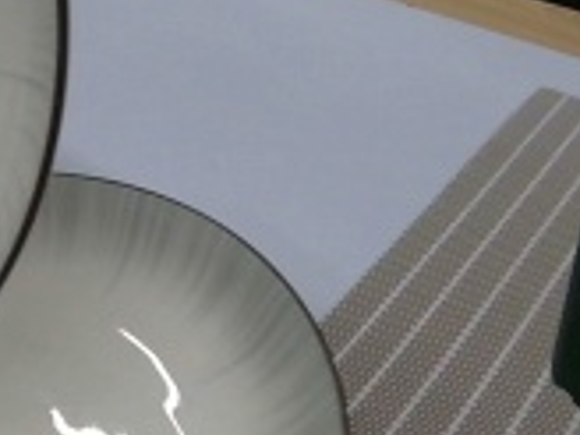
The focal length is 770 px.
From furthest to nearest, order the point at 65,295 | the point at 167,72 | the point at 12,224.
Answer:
the point at 167,72
the point at 65,295
the point at 12,224

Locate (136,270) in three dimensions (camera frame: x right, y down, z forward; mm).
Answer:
(-47, 16, 230)

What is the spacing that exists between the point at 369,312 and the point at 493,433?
0.052 metres

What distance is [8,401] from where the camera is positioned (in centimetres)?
20.8

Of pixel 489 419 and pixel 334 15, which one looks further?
pixel 334 15

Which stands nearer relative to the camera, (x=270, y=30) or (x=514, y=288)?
(x=514, y=288)

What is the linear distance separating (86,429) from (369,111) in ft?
0.666

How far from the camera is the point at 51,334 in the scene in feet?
0.728

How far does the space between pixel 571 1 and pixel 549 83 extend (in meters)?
1.443

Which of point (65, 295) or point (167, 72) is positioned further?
point (167, 72)

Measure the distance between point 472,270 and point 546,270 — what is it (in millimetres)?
25

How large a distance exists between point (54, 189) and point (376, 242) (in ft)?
0.389

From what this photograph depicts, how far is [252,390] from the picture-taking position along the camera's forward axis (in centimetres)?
20.2

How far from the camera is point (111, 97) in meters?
0.343

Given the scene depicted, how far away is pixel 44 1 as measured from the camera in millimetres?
144

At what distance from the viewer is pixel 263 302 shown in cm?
21.1

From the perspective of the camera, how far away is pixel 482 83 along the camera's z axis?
0.382 meters

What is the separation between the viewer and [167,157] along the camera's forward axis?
1.028 ft

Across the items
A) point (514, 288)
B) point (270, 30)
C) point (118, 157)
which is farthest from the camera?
point (270, 30)

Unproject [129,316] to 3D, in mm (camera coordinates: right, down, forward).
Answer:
(-48, 30, 224)

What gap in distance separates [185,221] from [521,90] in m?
0.211

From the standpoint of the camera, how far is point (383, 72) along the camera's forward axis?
1.250 feet

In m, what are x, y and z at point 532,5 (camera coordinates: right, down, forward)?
(0.140, -0.126, 0.491)
